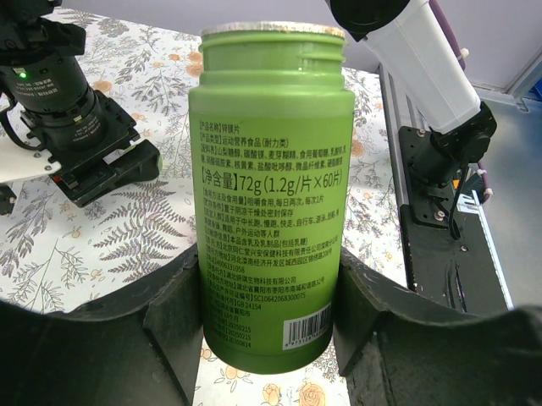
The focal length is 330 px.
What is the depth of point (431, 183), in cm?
49.2
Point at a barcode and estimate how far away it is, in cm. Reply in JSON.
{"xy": [301, 330], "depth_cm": 10.3}
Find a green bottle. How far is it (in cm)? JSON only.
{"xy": [272, 106], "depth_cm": 7.8}
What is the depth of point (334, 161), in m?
0.089
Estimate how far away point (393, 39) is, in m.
0.285
